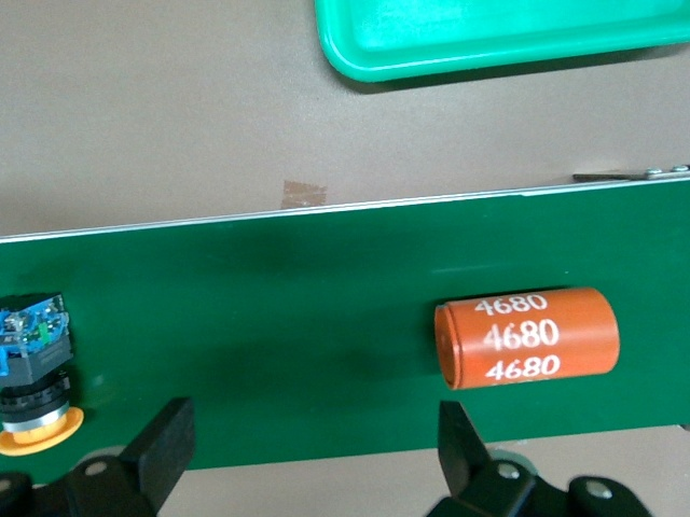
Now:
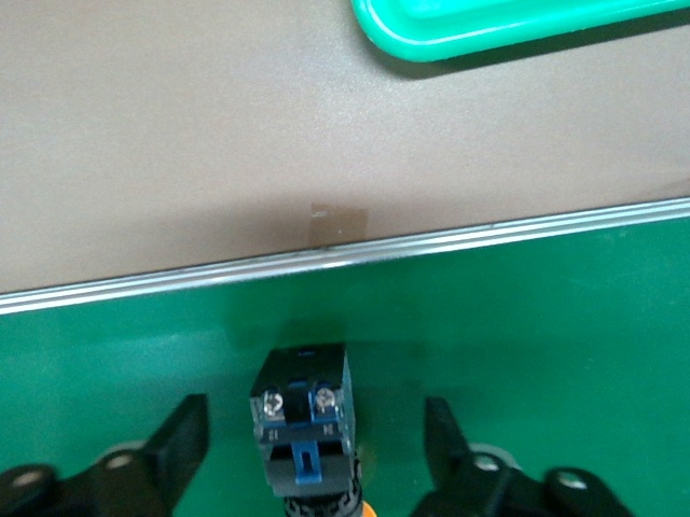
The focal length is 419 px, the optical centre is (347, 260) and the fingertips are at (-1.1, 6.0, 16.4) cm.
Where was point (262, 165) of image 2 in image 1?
[249, 149]
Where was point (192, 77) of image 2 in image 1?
[200, 80]
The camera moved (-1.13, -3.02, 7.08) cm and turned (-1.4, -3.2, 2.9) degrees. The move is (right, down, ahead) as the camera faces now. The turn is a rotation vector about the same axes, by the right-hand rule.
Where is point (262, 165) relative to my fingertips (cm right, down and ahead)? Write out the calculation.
Match in image 1: (249, 149)
Lens distortion: small
Without the rotation = (249, 149) rotated by (1.4, 3.2, -2.9) degrees = (267, 144)
Shift in y = 144 − 165 = -21 px
Pixels from centre = 144 − 260 = -116 px
Depth = (focal length × move down − pixels from centre × move ahead) / shift = (419 × (-3.02) − (-116) × 7.08) / (-21) = (-1265.38 − (-821.28)) / (-21) = -444.1 / (-21) = 21.1 cm
Right of the camera = (x − centre x) × depth / focal length = (262 − 347) × 21.1 / 419 = -4.3 cm
Down from the camera = (y − centre y) × depth / focal length = (165 − 260) × 21.1 / 419 = -4.8 cm
From the fingertips = (right, down, depth) − fingertips = (-4.3, -4.8, 21.1) − (-1.1, 6.0, 16.4) = (-3.2, -10.8, 4.7) cm
Between the fingers? no
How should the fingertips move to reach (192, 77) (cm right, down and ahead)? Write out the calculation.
Match in image 1: (200, 80)
Lens distortion: small
Without the rotation = (200, 80) rotated by (1.4, 3.2, -2.9) degrees = (215, 78)
Shift in x = 215 − 192 = 23 px
Pixels from centre = 215 − 347 = -132 px
Depth = (focal length × move right − pixels from centre × move ahead) / shift = (419 × (-1.13) − (-132) × 7.08) / 23 = (-473.47 − (-934.56)) / 23 = 461.09 / 23 = 20.0 cm
Right of the camera = (x − centre x) × depth / focal length = (192 − 347) × 20.0 / 419 = -7.4 cm
Down from the camera = (y − centre y) × depth / focal length = (77 − 260) × 20.0 / 419 = -8.7 cm
From the fingertips = (right, down, depth) − fingertips = (-7.4, -8.7, 20.0) − (-1.1, 6.0, 16.4) = (-6.3, -14.7, 3.6) cm
Between the fingers? no
